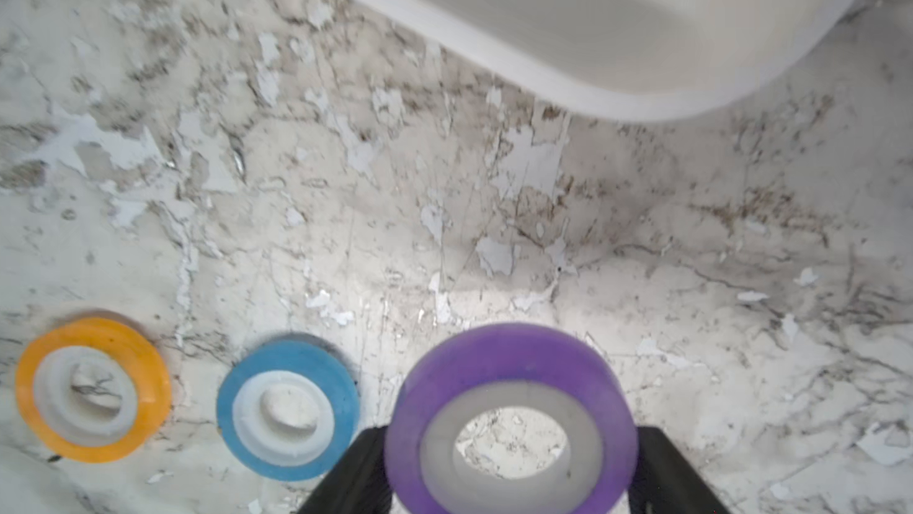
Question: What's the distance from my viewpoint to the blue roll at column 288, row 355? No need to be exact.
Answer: 0.16 m

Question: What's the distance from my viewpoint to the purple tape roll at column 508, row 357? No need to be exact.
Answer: 0.08 m

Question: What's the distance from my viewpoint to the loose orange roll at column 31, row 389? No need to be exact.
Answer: 0.16 m

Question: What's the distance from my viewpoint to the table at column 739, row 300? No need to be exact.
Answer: 0.17 m

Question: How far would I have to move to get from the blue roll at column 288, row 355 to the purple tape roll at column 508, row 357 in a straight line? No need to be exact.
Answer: 0.12 m

